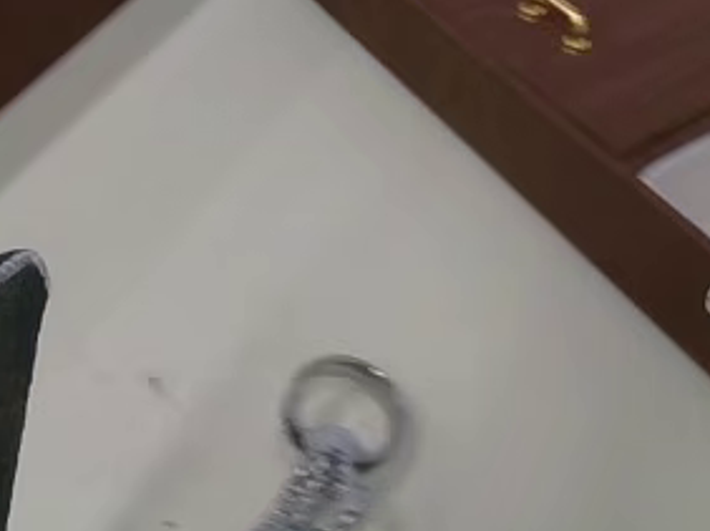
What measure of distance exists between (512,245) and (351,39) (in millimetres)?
88

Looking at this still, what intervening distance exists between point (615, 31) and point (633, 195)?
0.052 metres

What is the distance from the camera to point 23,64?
0.254 m

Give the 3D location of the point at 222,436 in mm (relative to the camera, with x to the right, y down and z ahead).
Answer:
(-25, 32, 184)

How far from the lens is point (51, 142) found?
249mm

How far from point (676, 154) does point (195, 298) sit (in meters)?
0.102

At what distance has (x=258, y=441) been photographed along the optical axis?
7.20 inches

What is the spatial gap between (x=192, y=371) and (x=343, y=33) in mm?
119

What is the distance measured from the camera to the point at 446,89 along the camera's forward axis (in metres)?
0.233

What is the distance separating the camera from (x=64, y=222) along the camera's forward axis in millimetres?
229

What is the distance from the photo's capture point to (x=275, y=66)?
0.869 ft

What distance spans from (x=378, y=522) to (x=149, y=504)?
0.041m

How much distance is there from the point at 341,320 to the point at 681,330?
66mm

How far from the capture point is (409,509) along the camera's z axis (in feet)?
0.563

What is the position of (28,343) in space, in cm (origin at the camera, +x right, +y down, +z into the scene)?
(-3.1, 0.8, 9.3)

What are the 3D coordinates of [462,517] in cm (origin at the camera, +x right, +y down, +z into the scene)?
(1.8, 4.3, 17.1)

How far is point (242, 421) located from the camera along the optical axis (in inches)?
7.32

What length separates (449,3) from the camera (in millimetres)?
231
